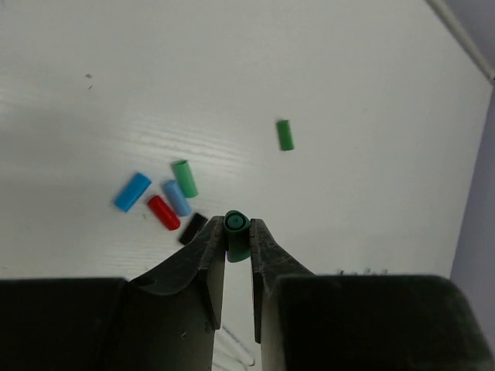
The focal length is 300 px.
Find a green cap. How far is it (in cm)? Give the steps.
Location: (181, 168)
Endpoints: (178, 161), (191, 197)
Apparent size = √((191 - 178)² + (197 - 161)²) = 38 px
Actual size ≈ 3.2 cm
Distance from the camera = focal length · actual size / apparent size = 300 · 3.2 / 38 = 25.3 cm
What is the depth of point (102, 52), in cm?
20.3
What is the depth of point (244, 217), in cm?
13.3
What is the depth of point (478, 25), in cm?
52.4
